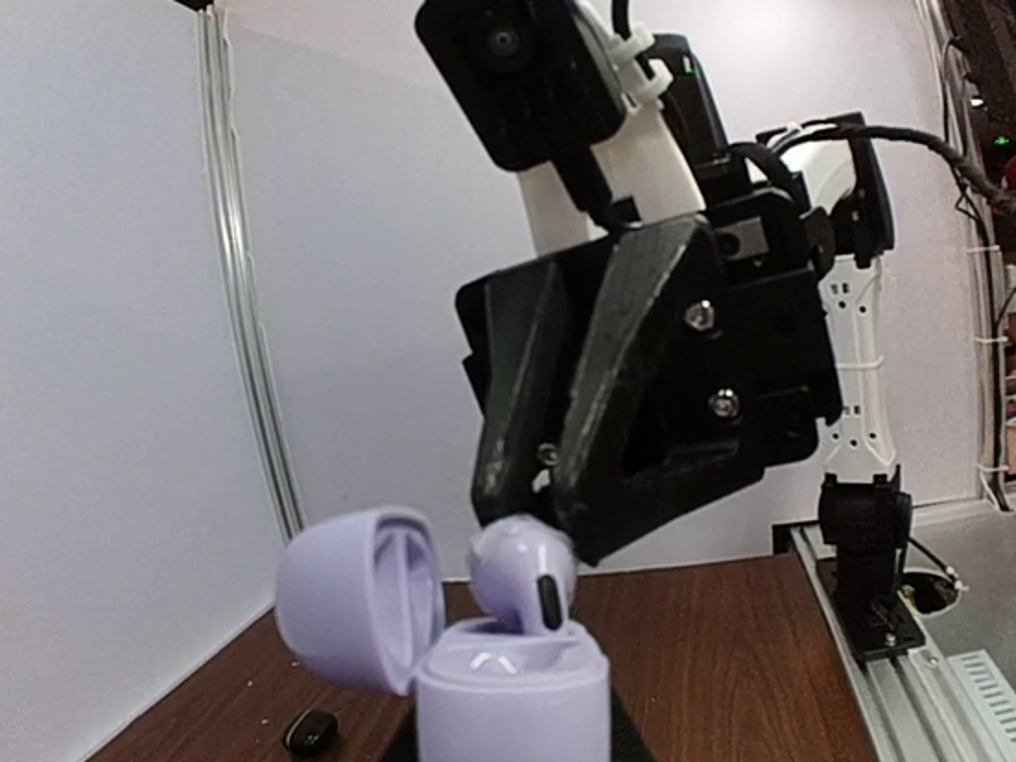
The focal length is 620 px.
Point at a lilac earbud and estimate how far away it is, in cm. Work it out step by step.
Pixel: (520, 559)
Endpoints: (471, 574), (574, 574)
Size in the image = 574 - 471 = 103 px
Real size ≈ 1.5 cm
Distance = focal length · real size / size in the image = 620 · 1.5 / 103 = 9.0 cm
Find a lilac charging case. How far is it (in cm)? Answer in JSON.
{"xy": [513, 707], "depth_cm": 6.5}
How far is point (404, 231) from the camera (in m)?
0.816
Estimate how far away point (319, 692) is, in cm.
57.2
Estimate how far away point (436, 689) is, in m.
0.067
